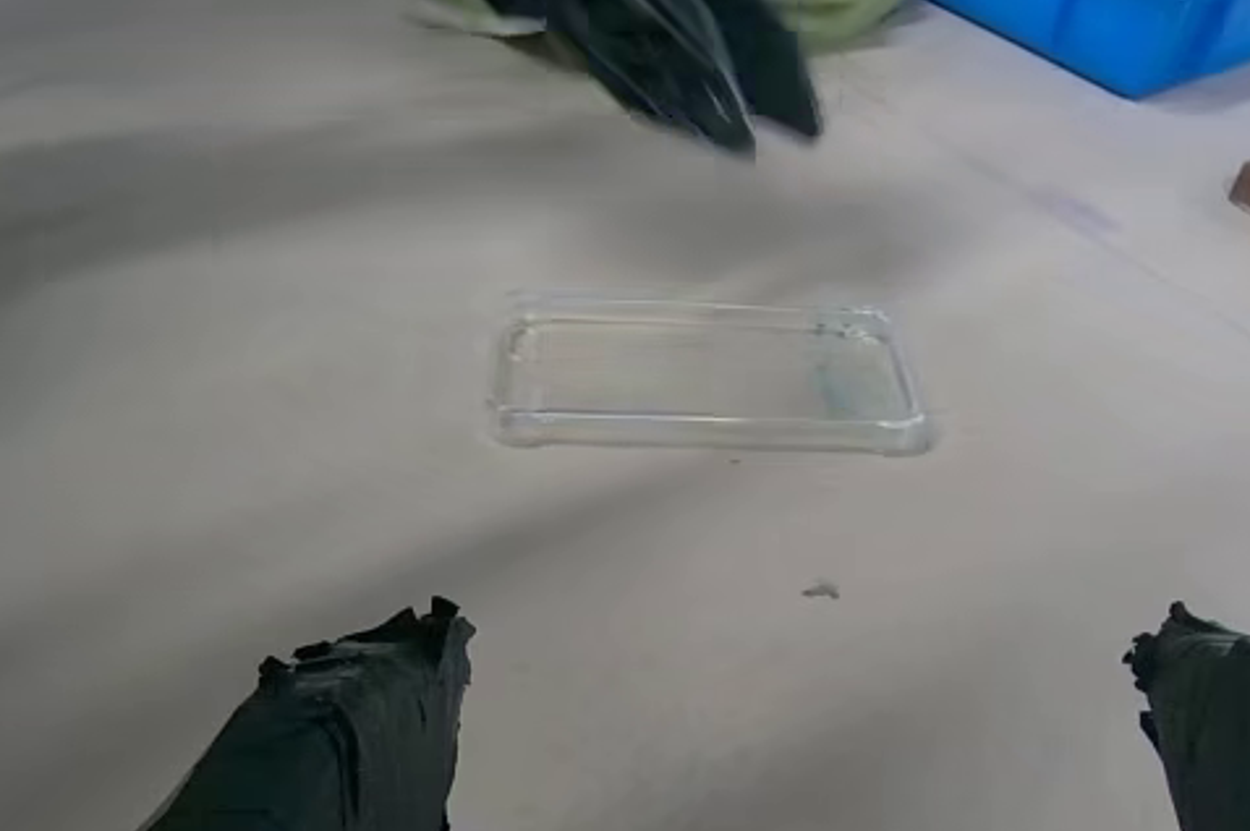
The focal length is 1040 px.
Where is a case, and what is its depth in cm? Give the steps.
Location: (707, 377)
Edge pixels: (496, 369), (911, 381)
Apparent size = √((911 - 496)² + (381 - 369)²) = 415 px
True size ≈ 11.7 cm
Distance = focal length × true size / apparent size = 1040 × 11.7 / 415 = 29.3 cm
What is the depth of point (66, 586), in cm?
22.1
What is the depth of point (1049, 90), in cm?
46.9
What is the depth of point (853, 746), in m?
0.210
